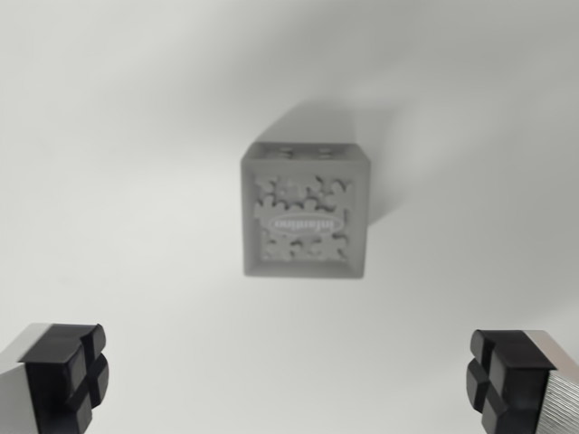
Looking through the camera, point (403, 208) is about 252 millimetres away.
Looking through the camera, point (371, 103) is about 236 millimetres away.
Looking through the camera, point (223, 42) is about 228 millimetres away.
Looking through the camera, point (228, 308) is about 272 millimetres away.
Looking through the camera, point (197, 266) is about 264 millimetres away.
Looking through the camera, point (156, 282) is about 268 millimetres away.
